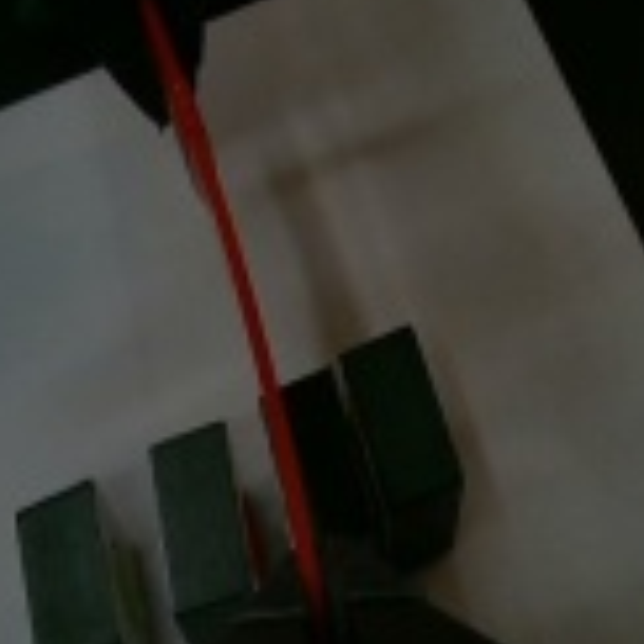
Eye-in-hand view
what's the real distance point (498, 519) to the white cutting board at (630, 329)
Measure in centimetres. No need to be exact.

5 cm

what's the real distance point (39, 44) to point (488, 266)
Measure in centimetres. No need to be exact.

17 cm

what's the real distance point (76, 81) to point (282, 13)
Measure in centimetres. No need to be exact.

7 cm

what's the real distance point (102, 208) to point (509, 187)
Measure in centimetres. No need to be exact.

12 cm

